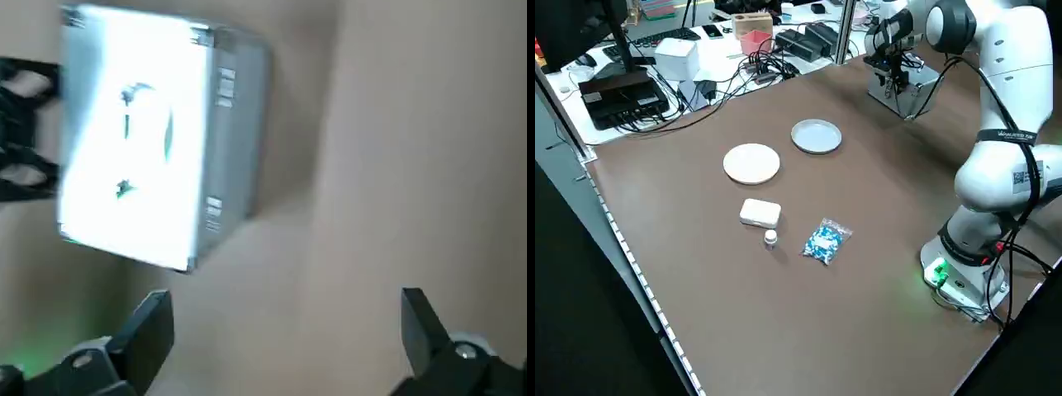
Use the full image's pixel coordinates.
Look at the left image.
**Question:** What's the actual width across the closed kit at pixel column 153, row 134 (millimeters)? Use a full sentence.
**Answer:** The closed kit at pixel column 153, row 134 is roughly 224 mm across.

